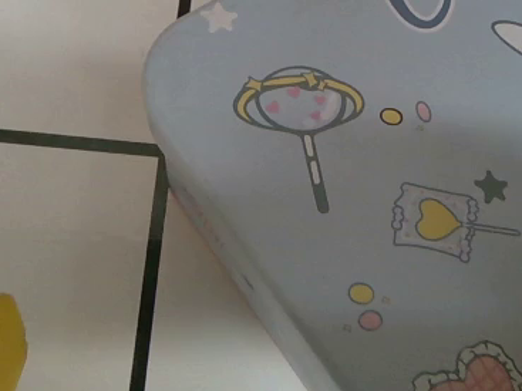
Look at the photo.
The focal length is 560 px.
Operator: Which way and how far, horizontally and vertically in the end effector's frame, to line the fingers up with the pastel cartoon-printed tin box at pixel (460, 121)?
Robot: Shift 2.8 cm right and 2.7 cm up.
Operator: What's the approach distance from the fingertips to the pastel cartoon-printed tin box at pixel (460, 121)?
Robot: Approx. 2.1 cm.
